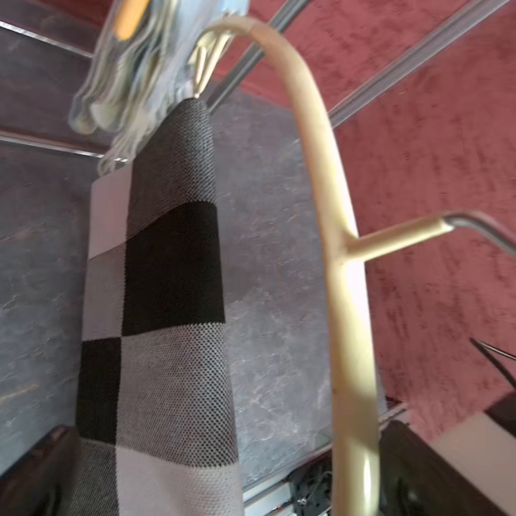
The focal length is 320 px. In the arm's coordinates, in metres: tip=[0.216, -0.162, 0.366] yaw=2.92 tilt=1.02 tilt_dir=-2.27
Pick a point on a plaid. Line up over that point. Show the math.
Plaid: pixel (159, 476)
Where the gripper would land: (37, 407)
Offset right in the image ≈ 0.042 m
Offset up in the image ≈ -0.034 m
Image right, in the arm's axes = (cos(yaw), sin(yaw)) = (cos(2.92), sin(2.92)) = (-0.976, 0.220)
Image up, in the arm's axes = (-sin(yaw), cos(yaw)) = (-0.220, -0.976)
Move = offset right × image right + offset up × image up = 0.042 × (-0.976, 0.220) + (-0.034) × (-0.220, -0.976) = (-0.034, 0.042) m
New position = tip + move = (0.216, -0.162) + (-0.034, 0.042) = (0.182, -0.120) m
Distance to move = √((-0.034)² + 0.042²) = 0.054 m
Lined up before moving (within 0.02 m)? 0.054 ≥ 0.02, so no
